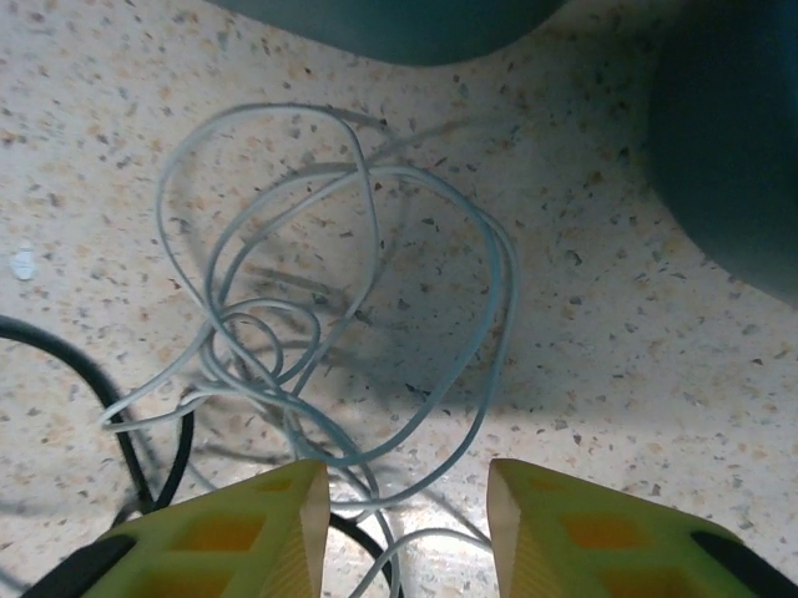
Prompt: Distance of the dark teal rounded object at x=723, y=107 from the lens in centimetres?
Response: Maybe 6.9 cm.

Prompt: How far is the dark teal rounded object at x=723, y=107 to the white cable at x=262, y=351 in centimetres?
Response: I'd say 10.9 cm.

